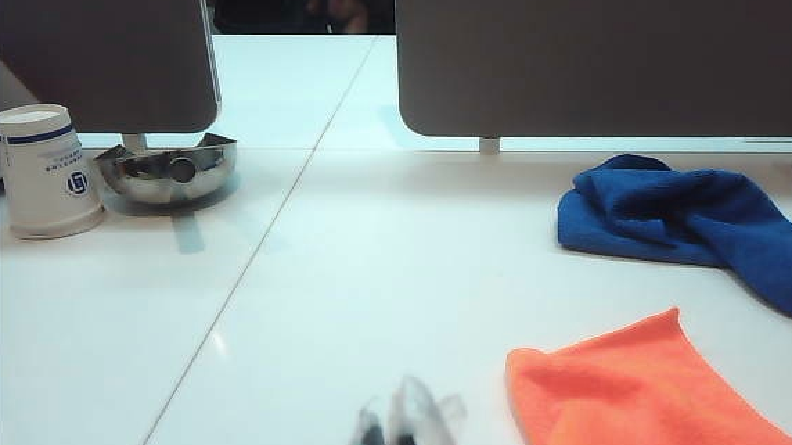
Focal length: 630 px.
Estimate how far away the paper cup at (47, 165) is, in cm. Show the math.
Actual size ≈ 11.2 cm
Edges: (37, 105), (59, 237)
Apparent size = √((59 − 37)² + (237 − 105)²) = 134 px
Distance from the camera = focal length × actual size / apparent size = 630 × 11.2 / 134 = 52.7 cm
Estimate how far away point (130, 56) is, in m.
0.65
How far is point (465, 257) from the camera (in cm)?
49.8
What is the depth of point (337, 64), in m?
1.12
